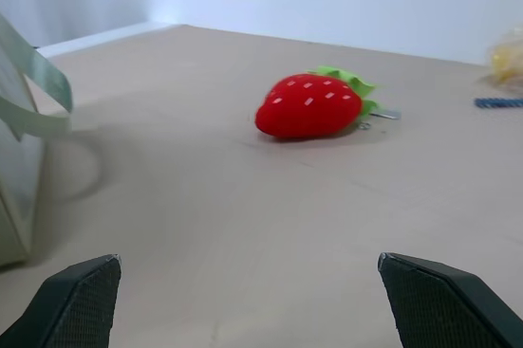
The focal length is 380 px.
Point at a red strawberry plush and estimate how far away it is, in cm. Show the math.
Pixel: (307, 106)
Edges: (262, 105), (362, 105)
Size in pixels = 362 - 262 = 100 px
Real size ≈ 9.9 cm
Distance from the camera = focal length × real size / size in pixels = 380 × 9.9 / 100 = 37.6 cm
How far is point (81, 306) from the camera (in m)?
0.074
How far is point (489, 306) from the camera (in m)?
0.067
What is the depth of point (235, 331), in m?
0.191
